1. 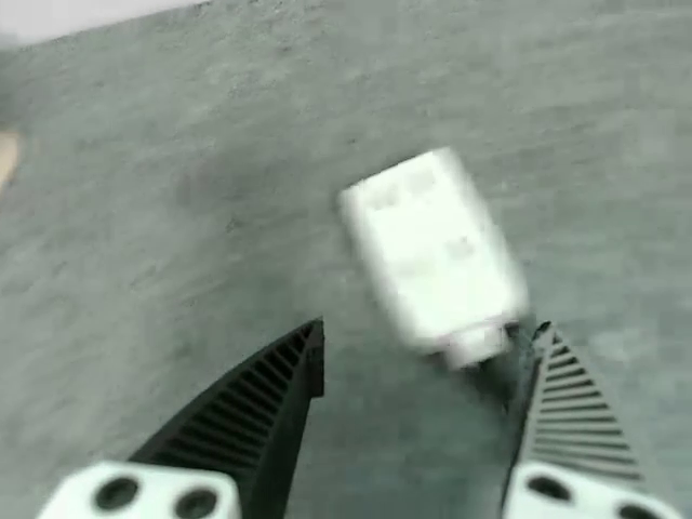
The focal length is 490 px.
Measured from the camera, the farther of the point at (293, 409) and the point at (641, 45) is the point at (641, 45).
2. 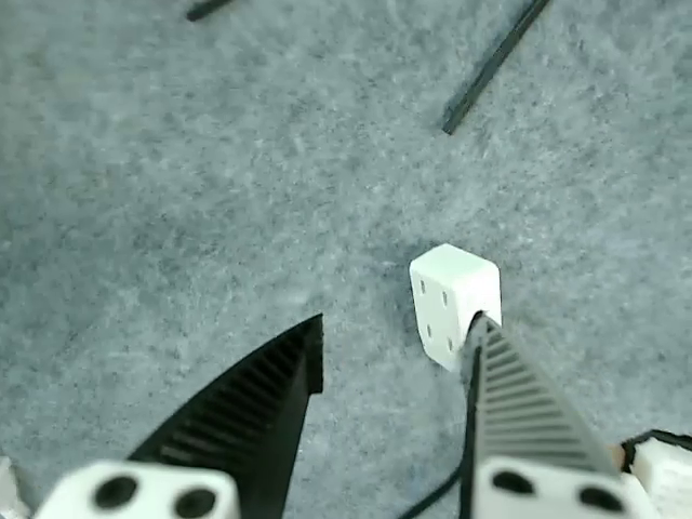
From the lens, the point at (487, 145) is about 0.176 m away.
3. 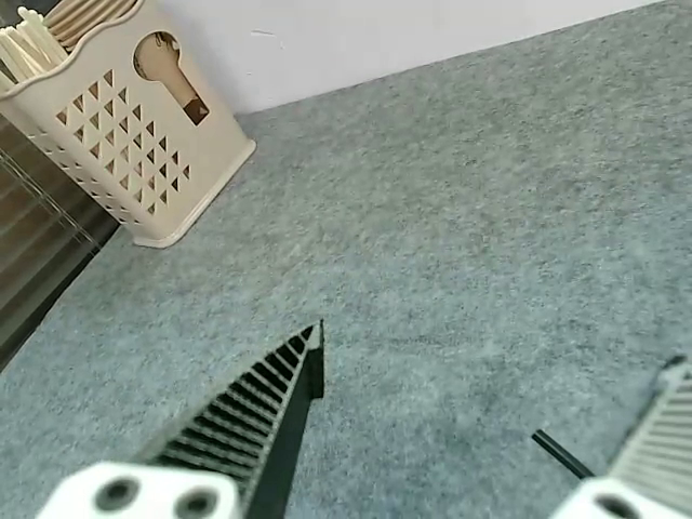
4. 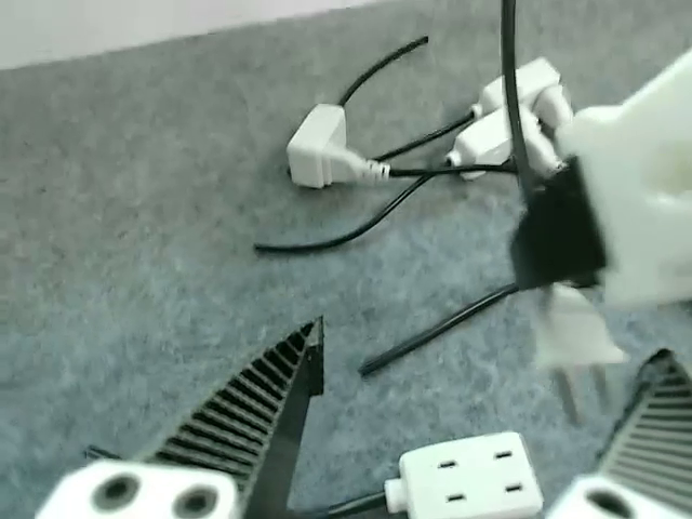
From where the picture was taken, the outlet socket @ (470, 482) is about 0.182 m away.
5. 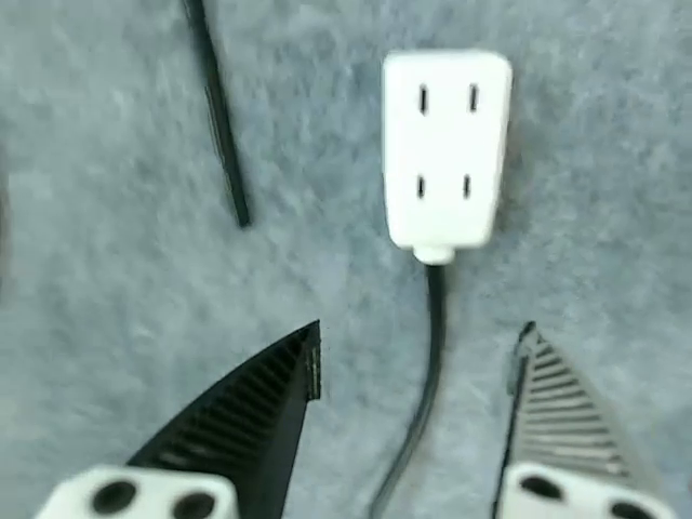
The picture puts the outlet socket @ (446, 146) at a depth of 0.122 m.
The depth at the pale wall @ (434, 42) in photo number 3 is 0.420 m.
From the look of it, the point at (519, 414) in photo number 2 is 0.091 m from the camera.
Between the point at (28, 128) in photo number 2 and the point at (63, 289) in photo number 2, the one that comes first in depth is the point at (28, 128) in photo number 2.
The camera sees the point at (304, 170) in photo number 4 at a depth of 0.280 m.
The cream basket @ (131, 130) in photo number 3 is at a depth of 0.376 m.
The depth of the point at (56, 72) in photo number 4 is 0.391 m.
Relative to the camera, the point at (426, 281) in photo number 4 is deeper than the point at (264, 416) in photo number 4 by 0.159 m.
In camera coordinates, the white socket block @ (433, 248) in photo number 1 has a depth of 0.127 m.
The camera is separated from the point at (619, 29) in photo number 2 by 0.159 m.
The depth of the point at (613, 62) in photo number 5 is 0.130 m.
